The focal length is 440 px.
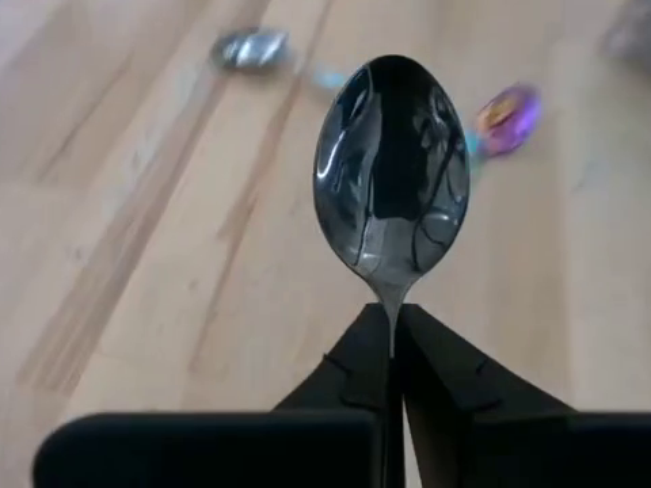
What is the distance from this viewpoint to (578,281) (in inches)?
9.83

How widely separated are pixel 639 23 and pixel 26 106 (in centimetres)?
45.1

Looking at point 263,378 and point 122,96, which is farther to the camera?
point 122,96

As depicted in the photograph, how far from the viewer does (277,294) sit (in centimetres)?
23.1

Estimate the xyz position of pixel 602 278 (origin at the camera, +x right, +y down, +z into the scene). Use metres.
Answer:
(0.166, 0.021, 0.252)

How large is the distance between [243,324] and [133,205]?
0.312 feet

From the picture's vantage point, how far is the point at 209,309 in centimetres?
22.5

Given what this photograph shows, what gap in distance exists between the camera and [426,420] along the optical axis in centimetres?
7.5

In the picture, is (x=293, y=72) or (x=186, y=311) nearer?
(x=186, y=311)

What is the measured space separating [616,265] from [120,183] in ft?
0.978

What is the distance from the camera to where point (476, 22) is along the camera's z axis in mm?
364

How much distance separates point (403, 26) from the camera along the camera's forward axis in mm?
352

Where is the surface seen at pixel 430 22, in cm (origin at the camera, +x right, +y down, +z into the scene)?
(8.7, -18.2, 35.7)

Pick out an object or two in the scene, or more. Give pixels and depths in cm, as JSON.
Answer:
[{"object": "dark spoon", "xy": [389, 172], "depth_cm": 10.6}]

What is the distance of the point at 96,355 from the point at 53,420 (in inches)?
1.21

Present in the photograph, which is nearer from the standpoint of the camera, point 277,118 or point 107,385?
point 107,385

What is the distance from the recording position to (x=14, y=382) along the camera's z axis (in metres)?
0.202

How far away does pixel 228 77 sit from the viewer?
30.6 cm
